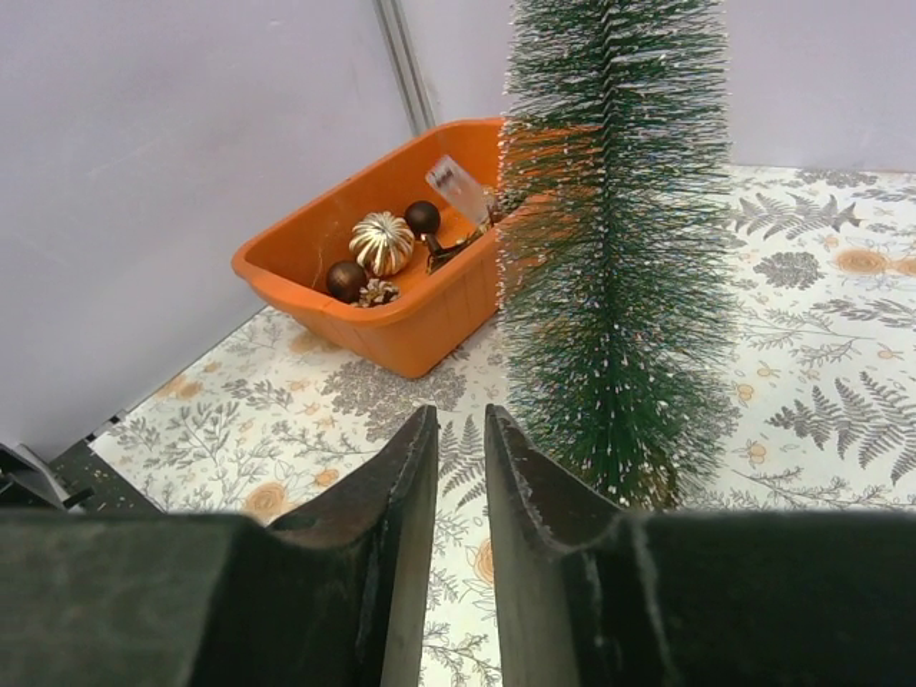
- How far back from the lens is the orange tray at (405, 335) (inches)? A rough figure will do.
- 19 in
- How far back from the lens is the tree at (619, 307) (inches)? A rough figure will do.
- 11 in
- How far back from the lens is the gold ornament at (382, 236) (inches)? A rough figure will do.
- 25 in
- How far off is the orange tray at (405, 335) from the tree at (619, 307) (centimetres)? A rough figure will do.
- 22 cm
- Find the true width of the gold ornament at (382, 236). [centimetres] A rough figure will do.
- 7 cm
